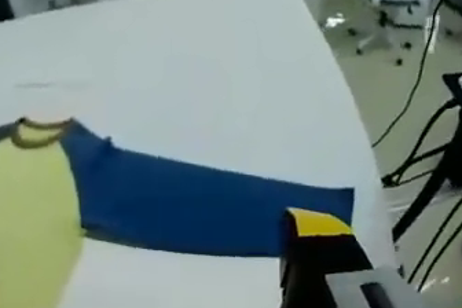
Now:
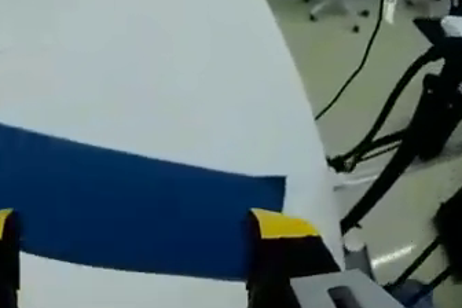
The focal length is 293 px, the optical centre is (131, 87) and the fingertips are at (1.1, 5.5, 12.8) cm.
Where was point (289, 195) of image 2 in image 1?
[354, 200]
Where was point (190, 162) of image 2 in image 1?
[278, 178]
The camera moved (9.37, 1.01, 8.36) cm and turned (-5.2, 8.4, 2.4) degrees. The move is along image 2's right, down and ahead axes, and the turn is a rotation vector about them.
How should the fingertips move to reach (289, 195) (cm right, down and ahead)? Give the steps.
In image 1: (354, 200)
Lens distortion: too large to triangulate
Estimated depth ≈ 19.5 cm
Right of the camera ≈ 12.4 cm
Down from the camera ≈ 8.5 cm
Offset = (right, down, depth) − fingertips = (12.4, 8.5, 19.5) − (1.1, 5.5, 12.8) = (11.3, 3.0, 6.7) cm
Would closing now pinch that exact spot? no
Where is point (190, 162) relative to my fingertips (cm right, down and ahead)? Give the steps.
In image 1: (278, 178)
Lens distortion: too large to triangulate
Estimated depth ≈ 24.3 cm
Right of the camera ≈ 5.1 cm
Down from the camera ≈ 6.5 cm
Offset = (right, down, depth) − fingertips = (5.1, 6.5, 24.3) − (1.1, 5.5, 12.8) = (4.0, 1.0, 11.5) cm
Would closing now pinch that exact spot? no
